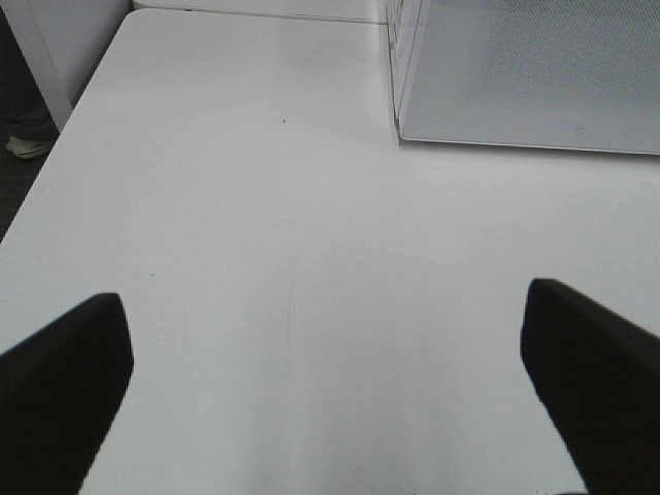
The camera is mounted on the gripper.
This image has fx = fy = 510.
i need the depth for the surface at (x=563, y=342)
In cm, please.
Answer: 10.7
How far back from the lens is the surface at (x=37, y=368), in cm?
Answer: 8.5
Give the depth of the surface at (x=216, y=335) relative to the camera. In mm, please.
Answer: 388
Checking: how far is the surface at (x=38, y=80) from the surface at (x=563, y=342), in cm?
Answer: 59.1
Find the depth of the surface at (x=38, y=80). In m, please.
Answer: 0.544
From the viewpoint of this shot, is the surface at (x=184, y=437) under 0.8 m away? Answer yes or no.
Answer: yes
